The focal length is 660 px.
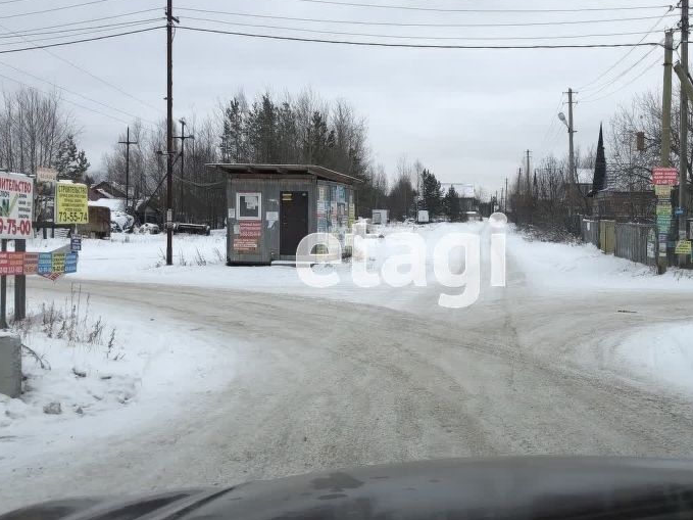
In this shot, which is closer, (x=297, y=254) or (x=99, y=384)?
(x=99, y=384)

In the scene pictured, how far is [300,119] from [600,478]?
51.6 metres

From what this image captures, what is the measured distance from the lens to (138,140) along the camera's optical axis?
70.6m

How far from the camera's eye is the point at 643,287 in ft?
59.0

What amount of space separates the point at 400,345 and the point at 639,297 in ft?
28.4

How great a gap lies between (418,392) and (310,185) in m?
15.8

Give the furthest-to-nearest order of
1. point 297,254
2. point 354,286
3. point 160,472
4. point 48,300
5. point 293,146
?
1. point 293,146
2. point 297,254
3. point 354,286
4. point 48,300
5. point 160,472

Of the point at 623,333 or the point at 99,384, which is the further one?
the point at 623,333

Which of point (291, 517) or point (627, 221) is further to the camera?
point (627, 221)

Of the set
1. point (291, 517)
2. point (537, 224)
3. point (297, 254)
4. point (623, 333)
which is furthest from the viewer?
point (537, 224)

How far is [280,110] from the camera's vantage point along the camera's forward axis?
52.2 metres

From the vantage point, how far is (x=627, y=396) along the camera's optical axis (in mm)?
6740

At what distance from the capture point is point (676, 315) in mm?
12781

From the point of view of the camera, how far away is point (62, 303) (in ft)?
44.0

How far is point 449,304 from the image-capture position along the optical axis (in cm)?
1405

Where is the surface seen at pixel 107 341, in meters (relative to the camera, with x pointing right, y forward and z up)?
(-3.20, 9.29, -1.10)

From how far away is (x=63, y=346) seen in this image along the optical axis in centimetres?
803

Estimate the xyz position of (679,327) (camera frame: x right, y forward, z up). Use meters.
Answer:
(5.73, 11.04, -1.16)

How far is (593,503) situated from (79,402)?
18.4ft

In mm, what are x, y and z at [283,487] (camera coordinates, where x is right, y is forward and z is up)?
(-257, 2796, -939)

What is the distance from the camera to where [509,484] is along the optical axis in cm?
256

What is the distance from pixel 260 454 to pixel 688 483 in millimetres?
3433

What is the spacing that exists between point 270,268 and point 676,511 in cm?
2053
